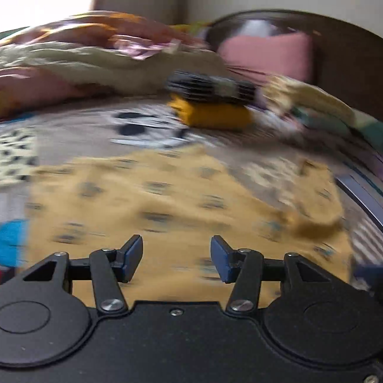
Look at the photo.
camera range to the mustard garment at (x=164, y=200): 25 centimetres
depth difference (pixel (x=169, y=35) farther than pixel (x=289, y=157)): 37 centimetres
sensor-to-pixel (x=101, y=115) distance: 48 centimetres
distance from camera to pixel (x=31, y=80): 45 centimetres
